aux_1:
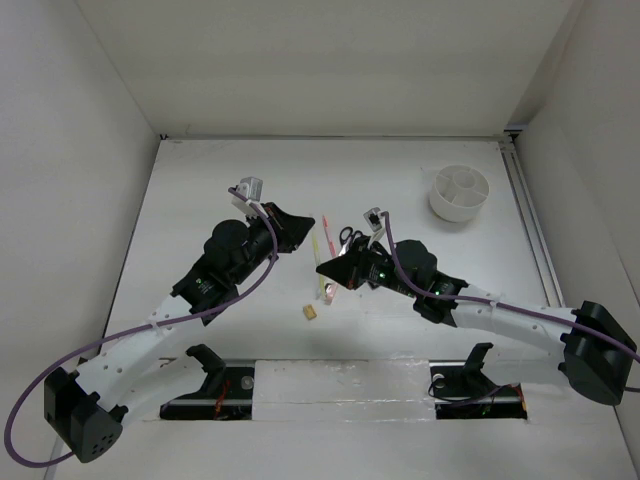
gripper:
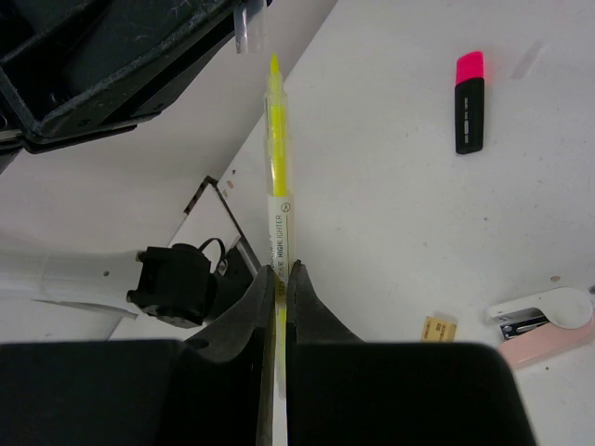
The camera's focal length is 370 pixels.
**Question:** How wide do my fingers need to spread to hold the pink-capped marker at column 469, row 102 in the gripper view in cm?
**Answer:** 2.6 centimetres

